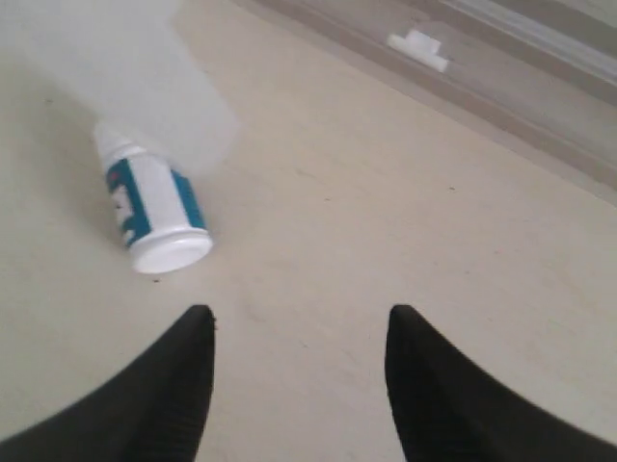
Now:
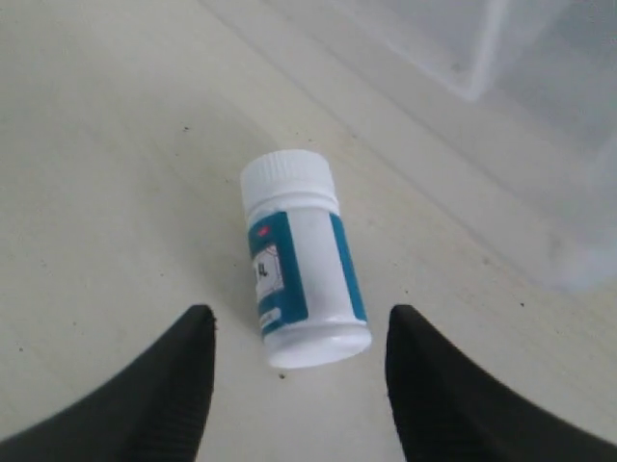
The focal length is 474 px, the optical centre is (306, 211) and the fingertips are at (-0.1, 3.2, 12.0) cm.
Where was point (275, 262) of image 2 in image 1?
[126, 197]
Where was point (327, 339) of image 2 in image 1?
[171, 244]
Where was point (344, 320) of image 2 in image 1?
[182, 229]
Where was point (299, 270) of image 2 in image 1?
[143, 200]
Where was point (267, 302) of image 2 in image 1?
[124, 226]
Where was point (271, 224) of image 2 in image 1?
[119, 169]
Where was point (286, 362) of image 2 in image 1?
[149, 267]
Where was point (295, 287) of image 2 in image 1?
[141, 212]
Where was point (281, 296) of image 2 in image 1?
[133, 220]
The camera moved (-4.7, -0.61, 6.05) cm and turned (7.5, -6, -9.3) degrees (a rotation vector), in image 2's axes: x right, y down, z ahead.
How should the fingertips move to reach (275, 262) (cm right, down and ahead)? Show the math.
In image 1: (126, 197)
Lens distortion: small
With the camera's turn undone = (126, 197) rotated by (-7.5, 6, 9.3) degrees = (180, 234)
Disparity in x = 180 - 275 = -95 px
Pixels from centre = 180 - 306 = -126 px
Depth = (focal length · move right - pixels from centre · move ahead) / disparity = (474 · (-4.7) - (-126) · 6.05) / (-95) = (-2227.8 - (-762.3)) / (-95) = -1465.5 / (-95) = 15.4 cm
Right of the camera = (x - centre x) · depth / focal length = (275 - 306) · 15.4 / 474 = -1.0 cm
Down from the camera = (y - centre y) · depth / focal length = (262 - 211) · 15.4 / 474 = 1.7 cm
Offset = (right, down, depth) - fingertips = (-1.0, 1.7, 15.4) - (-0.1, 3.2, 12.0) = (-0.9, -1.5, 3.4) cm
Would closing now pinch that exact spot? no
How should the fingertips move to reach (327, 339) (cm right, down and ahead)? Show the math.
In image 1: (171, 244)
Lens distortion: small
With the camera's turn undone = (171, 244) rotated by (-7.5, 6, 9.3) degrees = (213, 287)
Disparity in x = 213 - 327 = -114 px
Pixels from centre = 213 - 306 = -93 px
Depth = (focal length · move right - pixels from centre · move ahead) / disparity = (474 · (-4.7) - (-93) · 6.05) / (-114) = (-2227.8 - (-562.65)) / (-114) = -1665.15 / (-114) = 14.6 cm
Right of the camera = (x - centre x) · depth / focal length = (327 - 306) · 14.6 / 474 = 0.6 cm
Down from the camera = (y - centre y) · depth / focal length = (339 - 211) · 14.6 / 474 = 3.9 cm
Offset = (right, down, depth) - fingertips = (0.6, 3.9, 14.6) - (-0.1, 3.2, 12.0) = (0.7, 0.7, 2.6) cm
Would closing now pinch that exact spot? no
